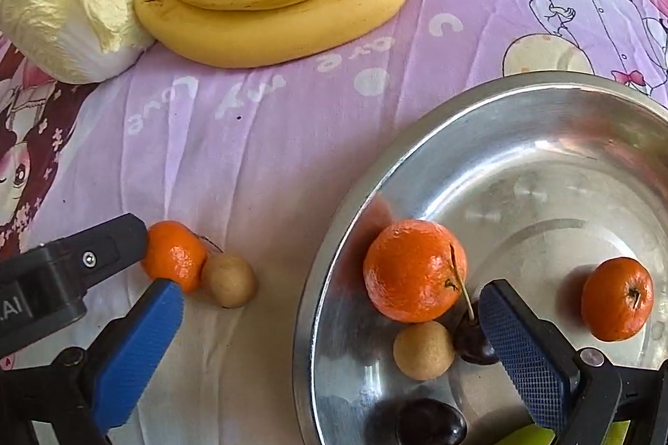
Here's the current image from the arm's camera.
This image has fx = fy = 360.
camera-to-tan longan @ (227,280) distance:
15 cm
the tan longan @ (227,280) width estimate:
3 cm
